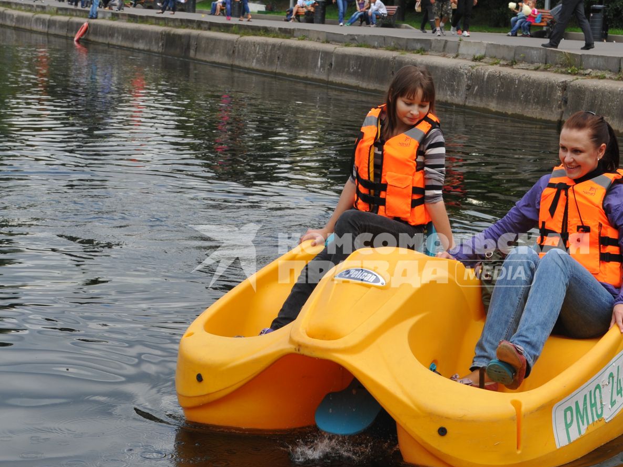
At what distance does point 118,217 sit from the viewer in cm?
792

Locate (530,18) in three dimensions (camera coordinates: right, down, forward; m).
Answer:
(4.80, -4.72, 23.23)

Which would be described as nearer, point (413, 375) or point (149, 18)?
point (413, 375)

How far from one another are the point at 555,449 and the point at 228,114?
1122 cm

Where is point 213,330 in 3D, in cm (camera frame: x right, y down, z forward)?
(-40, 40, 441)

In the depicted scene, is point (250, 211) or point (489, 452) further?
point (250, 211)

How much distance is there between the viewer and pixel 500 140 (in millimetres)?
12342

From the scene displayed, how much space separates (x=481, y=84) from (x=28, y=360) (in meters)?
11.4

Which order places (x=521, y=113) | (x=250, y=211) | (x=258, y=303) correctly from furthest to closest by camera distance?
(x=521, y=113)
(x=250, y=211)
(x=258, y=303)

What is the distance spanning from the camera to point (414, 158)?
4.82 metres

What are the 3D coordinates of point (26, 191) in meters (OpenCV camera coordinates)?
(-2.28, -0.34, 8.75)

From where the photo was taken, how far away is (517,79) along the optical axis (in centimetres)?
1462

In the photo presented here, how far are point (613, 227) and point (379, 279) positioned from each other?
1069 mm

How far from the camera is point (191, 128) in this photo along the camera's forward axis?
1306cm

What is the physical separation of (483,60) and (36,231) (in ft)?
33.1

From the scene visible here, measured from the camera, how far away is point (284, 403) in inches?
162

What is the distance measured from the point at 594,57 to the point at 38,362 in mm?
10895

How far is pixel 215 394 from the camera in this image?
402cm

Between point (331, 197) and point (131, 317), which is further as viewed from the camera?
point (331, 197)

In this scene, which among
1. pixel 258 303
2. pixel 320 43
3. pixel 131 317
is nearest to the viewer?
pixel 258 303

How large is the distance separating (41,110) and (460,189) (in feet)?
23.3

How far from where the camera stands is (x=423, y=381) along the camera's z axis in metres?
3.67

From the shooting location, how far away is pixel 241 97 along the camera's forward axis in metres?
16.7
